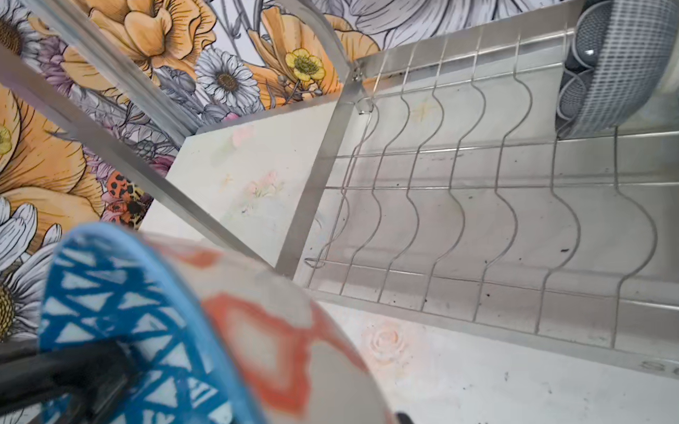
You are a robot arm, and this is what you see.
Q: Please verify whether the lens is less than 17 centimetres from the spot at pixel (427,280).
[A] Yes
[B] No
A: [B] No
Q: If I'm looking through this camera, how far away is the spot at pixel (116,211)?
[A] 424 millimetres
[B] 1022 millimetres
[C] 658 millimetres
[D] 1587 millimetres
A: [C] 658 millimetres
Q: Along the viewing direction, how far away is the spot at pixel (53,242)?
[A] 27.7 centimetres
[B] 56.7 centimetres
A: [B] 56.7 centimetres
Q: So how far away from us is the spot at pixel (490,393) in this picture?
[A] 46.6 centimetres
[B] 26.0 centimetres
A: [B] 26.0 centimetres
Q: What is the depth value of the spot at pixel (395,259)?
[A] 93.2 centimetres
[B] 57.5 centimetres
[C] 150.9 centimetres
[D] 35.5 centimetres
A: [D] 35.5 centimetres
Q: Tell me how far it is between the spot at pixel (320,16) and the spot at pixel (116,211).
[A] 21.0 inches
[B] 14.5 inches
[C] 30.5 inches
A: [A] 21.0 inches
